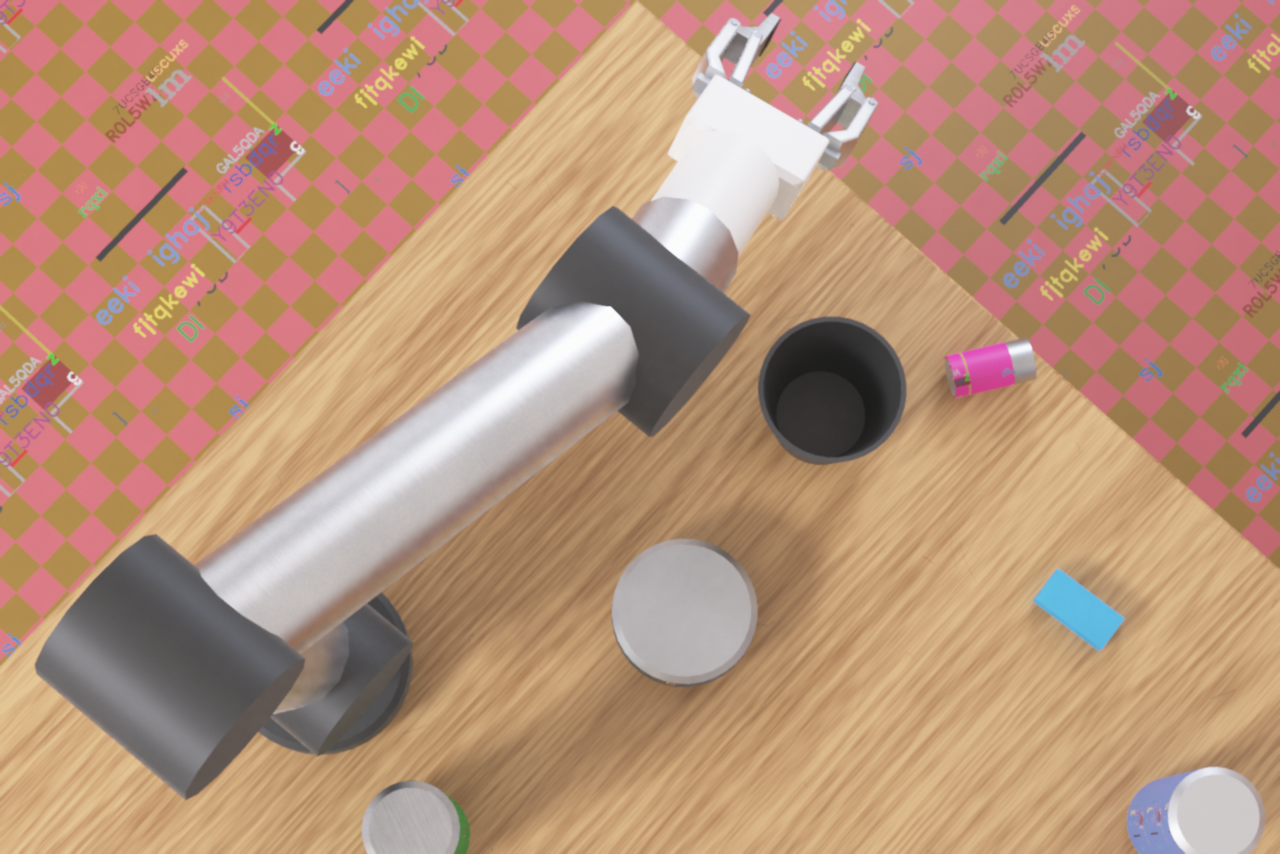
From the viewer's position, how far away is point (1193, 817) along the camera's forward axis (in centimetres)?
157.8

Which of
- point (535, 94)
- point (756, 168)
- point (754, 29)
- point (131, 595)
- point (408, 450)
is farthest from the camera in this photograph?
point (535, 94)

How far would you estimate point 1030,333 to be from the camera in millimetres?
2377

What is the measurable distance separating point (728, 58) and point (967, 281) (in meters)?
0.749

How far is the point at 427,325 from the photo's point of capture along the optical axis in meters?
1.753

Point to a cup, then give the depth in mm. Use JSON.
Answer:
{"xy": [831, 390], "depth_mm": 1746}

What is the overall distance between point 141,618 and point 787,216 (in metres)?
0.620

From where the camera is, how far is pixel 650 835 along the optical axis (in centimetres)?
170.5

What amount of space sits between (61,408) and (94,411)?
0.088ft

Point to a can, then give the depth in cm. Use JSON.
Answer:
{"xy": [684, 612], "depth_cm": 169.2}

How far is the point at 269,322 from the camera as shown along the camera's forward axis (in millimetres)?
2370

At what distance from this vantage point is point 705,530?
1.735 meters

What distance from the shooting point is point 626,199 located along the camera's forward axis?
5.799 ft

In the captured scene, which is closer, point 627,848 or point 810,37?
point 627,848

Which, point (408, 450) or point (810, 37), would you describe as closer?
point (408, 450)

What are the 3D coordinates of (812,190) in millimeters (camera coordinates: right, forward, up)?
(105, 1770, 144)

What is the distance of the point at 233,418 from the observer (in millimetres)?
2357

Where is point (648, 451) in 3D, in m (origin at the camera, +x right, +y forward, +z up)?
(0.005, 1.742, -0.015)

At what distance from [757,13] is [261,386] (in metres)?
0.513
